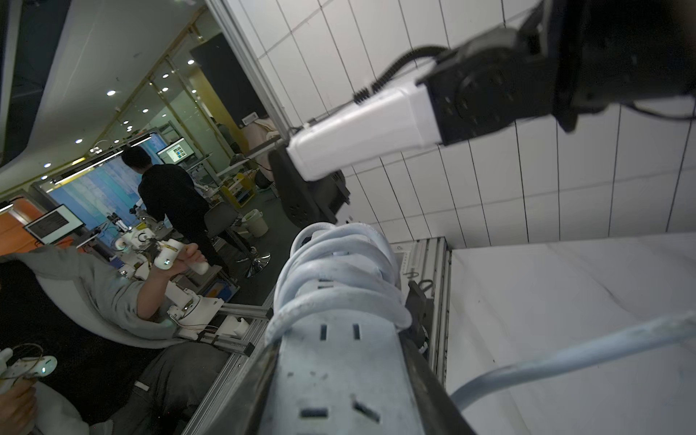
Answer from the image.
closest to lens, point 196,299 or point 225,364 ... point 225,364
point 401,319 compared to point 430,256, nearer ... point 401,319
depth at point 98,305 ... 696 millimetres
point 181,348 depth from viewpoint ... 784 millimetres
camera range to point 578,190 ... 497 millimetres
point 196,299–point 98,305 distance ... 256 millimetres
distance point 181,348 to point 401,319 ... 940 millimetres
